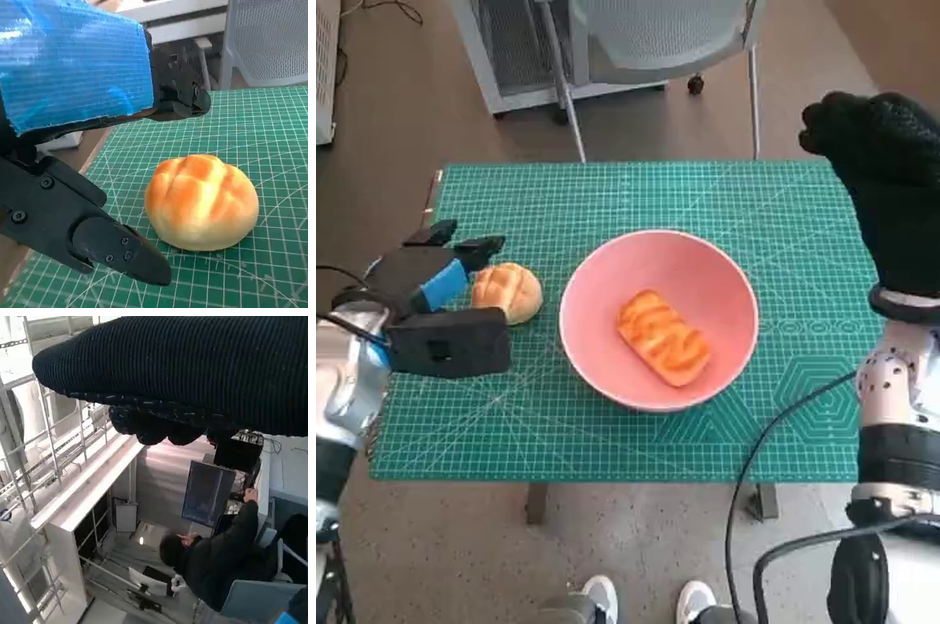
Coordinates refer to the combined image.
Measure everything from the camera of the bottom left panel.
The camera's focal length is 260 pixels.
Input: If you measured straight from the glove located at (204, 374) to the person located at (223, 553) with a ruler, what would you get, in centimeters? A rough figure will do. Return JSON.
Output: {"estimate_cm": 126}
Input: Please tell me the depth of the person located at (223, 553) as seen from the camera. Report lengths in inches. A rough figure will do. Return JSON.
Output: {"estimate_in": 48}
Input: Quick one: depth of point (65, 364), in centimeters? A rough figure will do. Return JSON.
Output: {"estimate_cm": 8}
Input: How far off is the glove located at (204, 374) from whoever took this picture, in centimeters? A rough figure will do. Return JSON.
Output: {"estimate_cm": 6}
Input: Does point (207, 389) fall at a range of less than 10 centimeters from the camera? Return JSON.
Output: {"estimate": true}
